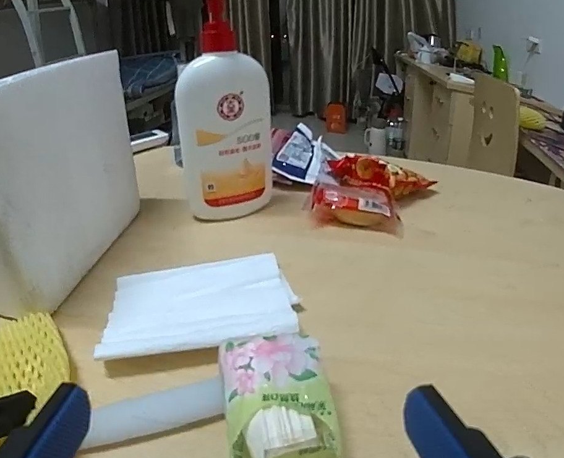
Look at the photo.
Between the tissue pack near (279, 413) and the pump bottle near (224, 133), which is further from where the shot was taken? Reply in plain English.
Probably the pump bottle.
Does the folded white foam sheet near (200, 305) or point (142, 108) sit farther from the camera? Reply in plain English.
My answer is point (142, 108).
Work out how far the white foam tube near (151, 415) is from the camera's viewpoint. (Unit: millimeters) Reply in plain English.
It's roughly 154 mm from the lens.
